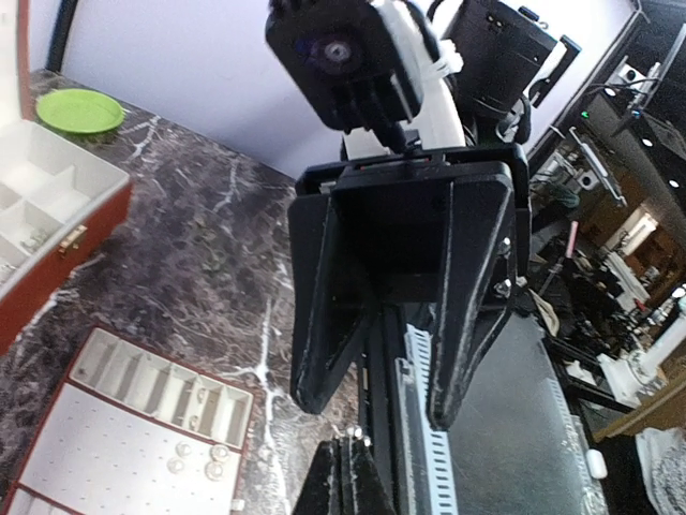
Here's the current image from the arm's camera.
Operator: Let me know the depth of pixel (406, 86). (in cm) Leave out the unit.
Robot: 10.1
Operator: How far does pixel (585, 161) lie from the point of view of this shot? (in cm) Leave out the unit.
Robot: 66.6
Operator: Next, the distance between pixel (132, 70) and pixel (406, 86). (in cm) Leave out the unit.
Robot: 74.4
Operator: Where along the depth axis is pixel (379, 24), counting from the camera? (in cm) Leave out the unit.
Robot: 8.3
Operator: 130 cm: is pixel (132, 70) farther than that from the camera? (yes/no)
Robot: no
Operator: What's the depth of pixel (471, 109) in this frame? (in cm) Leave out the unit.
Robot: 17.6
